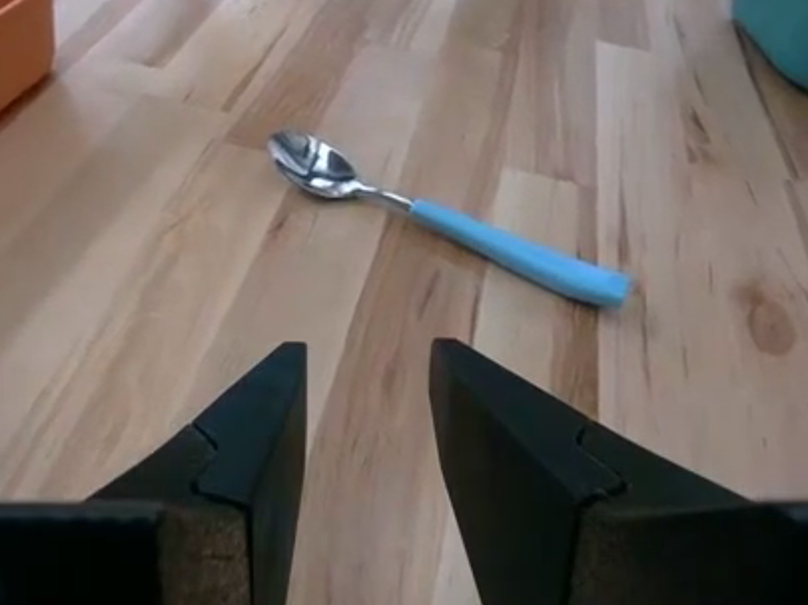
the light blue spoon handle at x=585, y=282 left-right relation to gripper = right
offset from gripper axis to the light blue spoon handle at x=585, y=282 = 3.5 inches to the right, 1.4 inches down
